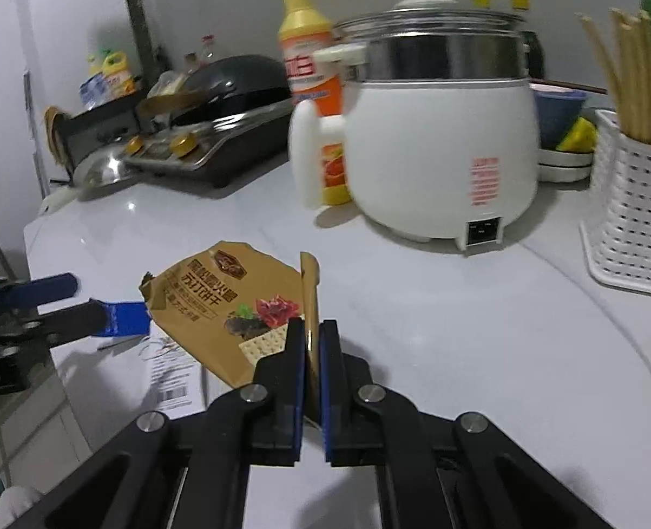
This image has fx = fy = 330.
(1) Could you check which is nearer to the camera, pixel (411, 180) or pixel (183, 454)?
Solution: pixel (183, 454)
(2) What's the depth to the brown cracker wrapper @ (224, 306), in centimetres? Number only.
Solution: 14.8
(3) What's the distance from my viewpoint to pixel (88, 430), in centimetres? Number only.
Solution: 16.5
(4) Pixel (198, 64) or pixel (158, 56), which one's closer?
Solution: pixel (198, 64)
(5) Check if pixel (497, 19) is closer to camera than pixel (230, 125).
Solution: yes
